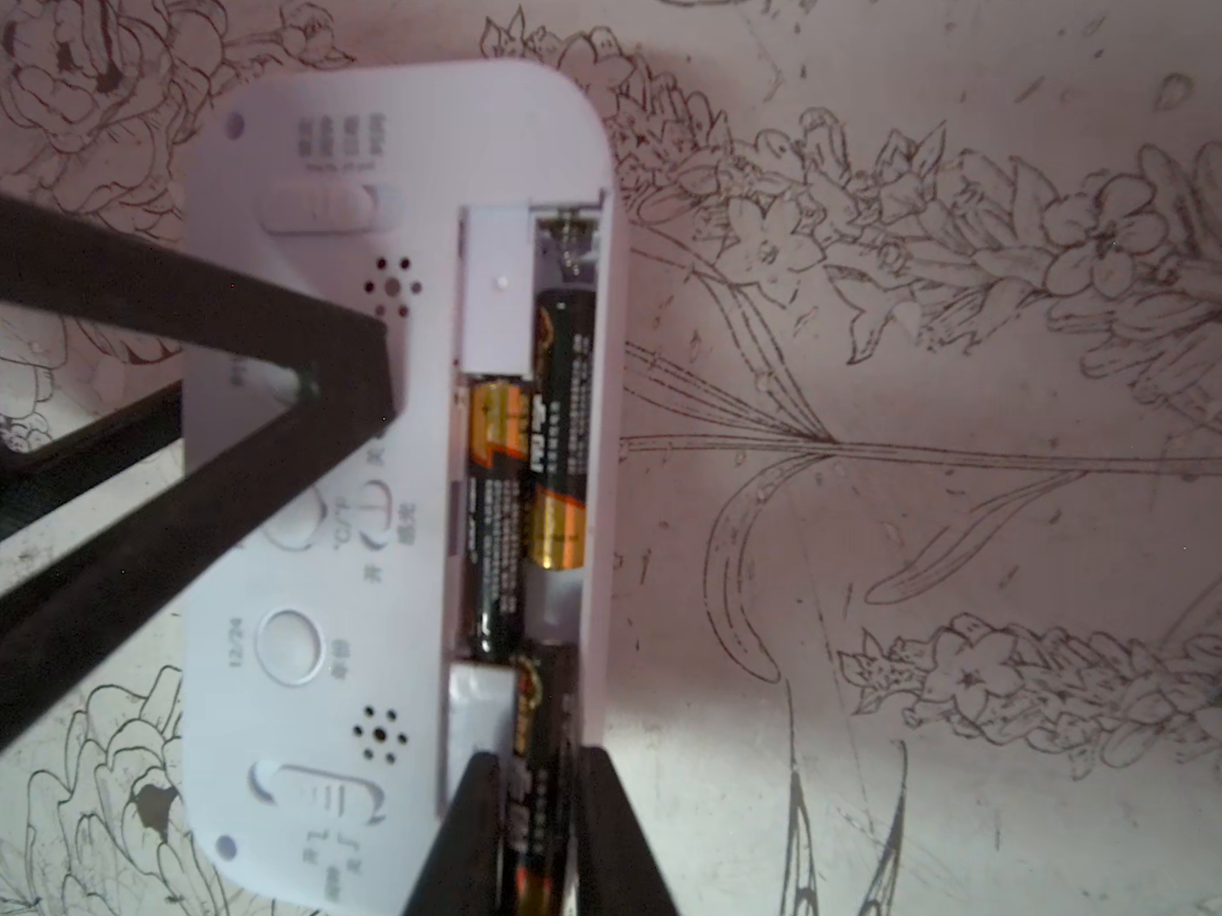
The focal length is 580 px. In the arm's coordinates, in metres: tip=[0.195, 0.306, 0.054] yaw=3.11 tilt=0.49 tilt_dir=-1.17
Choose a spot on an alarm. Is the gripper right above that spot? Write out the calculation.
Alarm: pixel (340, 521)
Spot straight below the gripper: (538, 787)
Error right in the image ~ -0.034 m
Error up in the image ~ 0.040 m
Image right, in the arm's axes = (cos(yaw), sin(yaw)) = (cos(3.11), sin(3.11)) = (-1.000, 0.032)
Image up, in the arm's axes = (-sin(yaw), cos(yaw)) = (-0.032, -1.000)
Move = error right * image right + error up * image up = -0.034 * (-1.000, 0.032) + 0.040 * (-0.032, -1.000) = (0.033, -0.041) m
New position = tip + move = (0.195, 0.306) + (0.033, -0.041) = (0.228, 0.265) m
Length of the move = sqrt(0.033**2 + (-0.041)**2) = 0.053 m
Lined up (within 0.02 m)? 0.053 >= 0.02, so no
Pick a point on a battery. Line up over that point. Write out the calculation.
Battery: pixel (532, 881)
Spot straight below the gripper: (538, 787)
Error right in the image ~ 0.000 m
Error up in the image ~ -0.010 m
Image right, in the arm's axes = (cos(yaw), sin(yaw)) = (cos(3.11), sin(3.11)) = (-1.000, 0.032)
Image up, in the arm's axes = (-sin(yaw), cos(yaw)) = (-0.032, -1.000)
Move = error right * image right + error up * image up = 0.000 * (-1.000, 0.032) + (-0.010) * (-0.032, -1.000) = (0.000, 0.010) m
New position = tip + move = (0.195, 0.306) + (0.000, 0.010) = (0.195, 0.316) m
Length of the move = sqrt(0.000**2 + 0.010**2) = 0.010 m
Lined up to begin with (within 0.02 m)? 0.010 < 0.02, so yes
